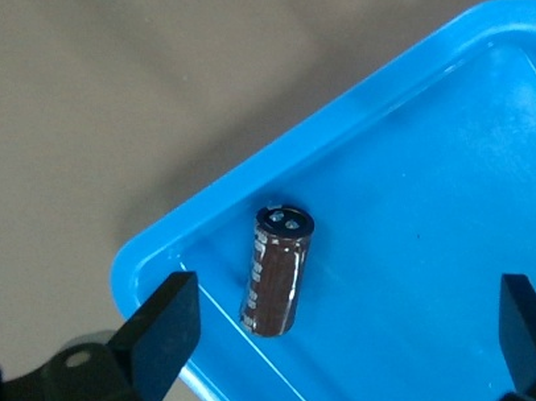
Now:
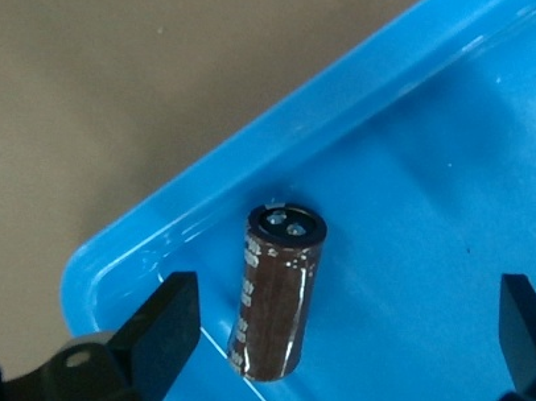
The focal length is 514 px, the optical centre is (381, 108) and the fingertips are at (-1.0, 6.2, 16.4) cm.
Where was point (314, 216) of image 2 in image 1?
[305, 215]
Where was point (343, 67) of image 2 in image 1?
[328, 110]
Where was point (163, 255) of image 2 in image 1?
[184, 248]
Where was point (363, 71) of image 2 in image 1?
[342, 112]
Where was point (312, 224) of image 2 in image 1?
[303, 221]
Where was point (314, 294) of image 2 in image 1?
[305, 272]
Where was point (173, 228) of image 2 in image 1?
[198, 228]
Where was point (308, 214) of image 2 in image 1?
[300, 213]
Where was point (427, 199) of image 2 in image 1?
[389, 200]
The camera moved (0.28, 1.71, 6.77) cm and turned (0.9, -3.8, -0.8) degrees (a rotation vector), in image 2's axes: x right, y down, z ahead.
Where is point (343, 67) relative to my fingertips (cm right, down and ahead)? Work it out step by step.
In image 1: (328, 110)
Lens distortion: small
Without the rotation = (328, 110) rotated by (-0.9, 3.8, 0.8) degrees = (362, 118)
Shift in y = 118 - 67 = 51 px
Pixels from centre = 118 - 108 = 10 px
Depth = (focal length * move down - pixels from centre * move ahead) / shift = (514 * 1.71 - 10 * 6.77) / 51 = (878.94 - 67.7) / 51 = 811.24 / 51 = 15.9 cm
Right of the camera = (x - centre x) * depth / focal length = (343 - 381) * 15.9 / 514 = -1.2 cm
Down from the camera = (y - centre y) * depth / focal length = (67 - 108) * 15.9 / 514 = -1.3 cm
Offset = (right, down, depth) - fingertips = (-1.2, -1.3, 15.9) - (-1.0, 6.2, 16.4) = (-0.2, -7.5, -0.5) cm
Would closing now pinch that exact spot? no
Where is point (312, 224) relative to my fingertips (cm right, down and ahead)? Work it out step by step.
In image 1: (303, 221)
Lens distortion: small
Without the rotation = (303, 221) rotated by (-0.9, 3.8, 0.8) degrees = (336, 228)
Shift in x = 336 - 312 = 24 px
Pixels from centre = 336 - 381 = -45 px
Depth = (focal length * move right - pixels from centre * move ahead) / shift = (514 * 0.28 - (-45) * 6.77) / 24 = (143.92 - (-304.65)) / 24 = 448.57 / 24 = 18.7 cm
Right of the camera = (x - centre x) * depth / focal length = (312 - 381) * 18.7 / 514 = -2.5 cm
Down from the camera = (y - centre y) * depth / focal length = (224 - 108) * 18.7 / 514 = 4.2 cm
Offset = (right, down, depth) - fingertips = (-2.5, 4.2, 18.7) - (-1.0, 6.2, 16.4) = (-1.5, -2.0, 2.3) cm
Would closing now pinch that exact spot? no
